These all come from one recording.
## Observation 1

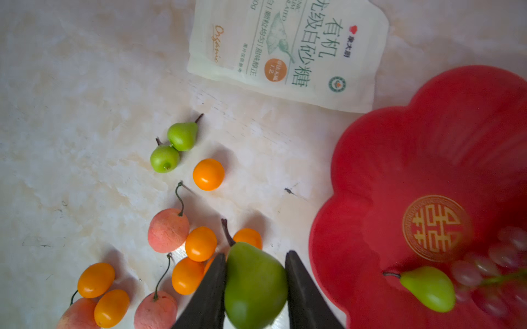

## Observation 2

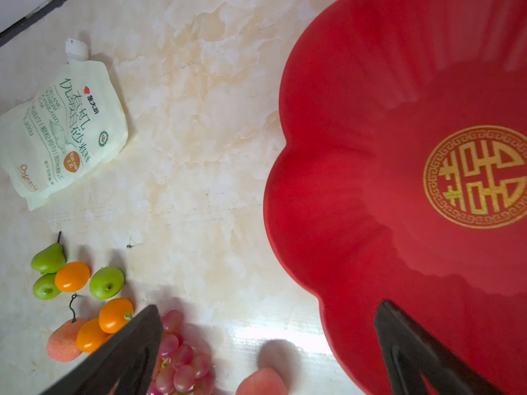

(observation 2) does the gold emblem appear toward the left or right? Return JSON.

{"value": "right"}

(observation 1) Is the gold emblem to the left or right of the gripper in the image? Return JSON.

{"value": "right"}

